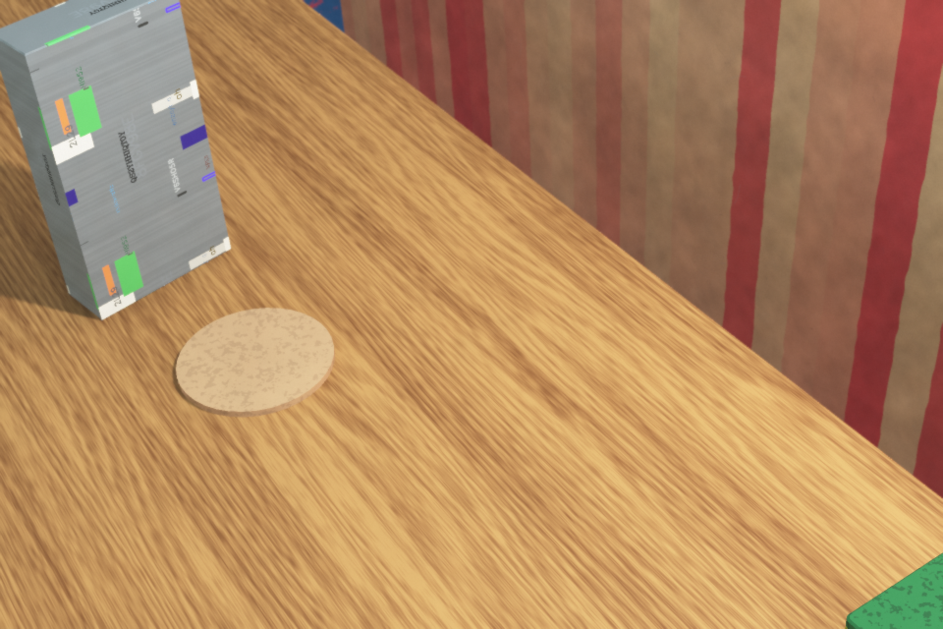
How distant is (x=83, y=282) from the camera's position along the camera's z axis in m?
0.817

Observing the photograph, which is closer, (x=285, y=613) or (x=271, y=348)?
(x=285, y=613)

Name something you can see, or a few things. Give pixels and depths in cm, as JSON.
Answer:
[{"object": "coaster", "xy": [255, 362], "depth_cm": 78.2}]

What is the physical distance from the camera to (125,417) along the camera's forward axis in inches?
29.90

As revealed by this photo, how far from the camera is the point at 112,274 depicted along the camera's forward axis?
0.816 meters

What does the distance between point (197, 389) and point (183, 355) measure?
0.032 m

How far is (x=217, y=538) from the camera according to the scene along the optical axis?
0.687m

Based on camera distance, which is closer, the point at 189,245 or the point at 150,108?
the point at 150,108

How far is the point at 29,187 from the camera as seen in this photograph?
0.943 m

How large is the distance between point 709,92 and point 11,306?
1.868 feet

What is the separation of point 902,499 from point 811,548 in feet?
0.186

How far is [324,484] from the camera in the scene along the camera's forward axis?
2.334ft

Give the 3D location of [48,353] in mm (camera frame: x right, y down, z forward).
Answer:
(-243, 22, 806)

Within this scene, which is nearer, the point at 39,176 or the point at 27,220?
the point at 39,176

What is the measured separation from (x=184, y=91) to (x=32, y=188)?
20.1cm

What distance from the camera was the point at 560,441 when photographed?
0.725 meters

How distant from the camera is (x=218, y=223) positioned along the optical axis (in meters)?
0.857

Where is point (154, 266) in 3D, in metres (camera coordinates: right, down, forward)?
(-0.189, -0.028, 0.836)
